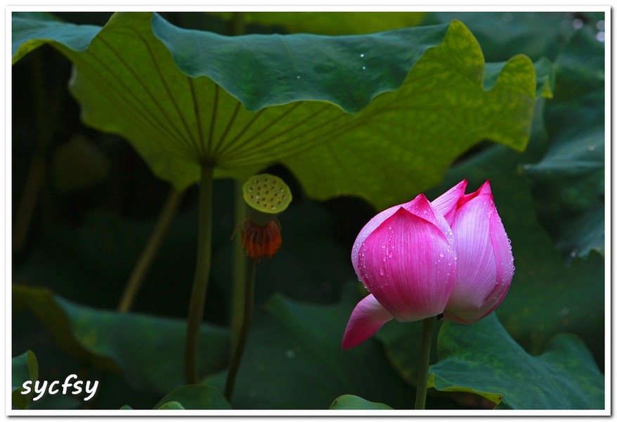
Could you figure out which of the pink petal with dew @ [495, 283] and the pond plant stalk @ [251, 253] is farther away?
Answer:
the pond plant stalk
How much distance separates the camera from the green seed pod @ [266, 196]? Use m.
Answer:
0.935 meters
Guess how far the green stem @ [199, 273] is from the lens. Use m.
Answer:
1.029 meters
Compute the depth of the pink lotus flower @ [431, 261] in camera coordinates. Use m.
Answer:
0.759 meters
